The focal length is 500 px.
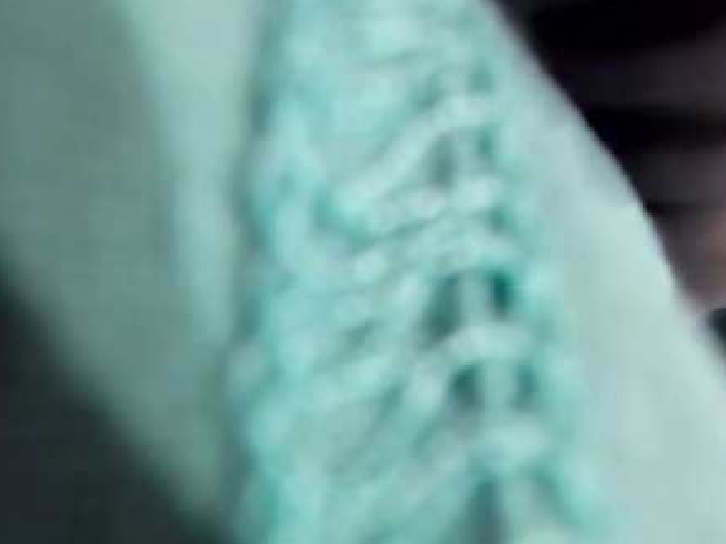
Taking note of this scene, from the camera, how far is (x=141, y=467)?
0.031 metres

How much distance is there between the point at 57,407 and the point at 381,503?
0.025 metres

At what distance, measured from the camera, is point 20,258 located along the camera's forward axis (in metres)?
0.080

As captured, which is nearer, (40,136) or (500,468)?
(500,468)

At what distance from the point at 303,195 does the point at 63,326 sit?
5.3cm

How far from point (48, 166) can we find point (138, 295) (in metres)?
0.028

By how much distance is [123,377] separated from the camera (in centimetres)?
3.3

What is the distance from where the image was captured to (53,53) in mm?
87

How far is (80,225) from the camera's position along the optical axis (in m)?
0.083

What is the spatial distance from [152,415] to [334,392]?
0.015m

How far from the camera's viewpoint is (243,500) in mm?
32

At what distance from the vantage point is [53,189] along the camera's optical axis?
0.275ft

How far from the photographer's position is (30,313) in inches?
3.09

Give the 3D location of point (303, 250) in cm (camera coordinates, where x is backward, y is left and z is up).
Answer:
(-4.3, 0.5, 0.2)

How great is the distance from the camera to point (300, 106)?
49mm

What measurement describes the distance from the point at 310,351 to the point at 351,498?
0.040 ft

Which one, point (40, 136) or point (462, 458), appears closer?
point (462, 458)

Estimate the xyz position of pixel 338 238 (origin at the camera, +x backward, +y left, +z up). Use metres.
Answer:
(-0.045, 0.002, 0.003)

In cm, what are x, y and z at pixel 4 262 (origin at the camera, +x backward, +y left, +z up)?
(-7.9, 5.4, 0.1)
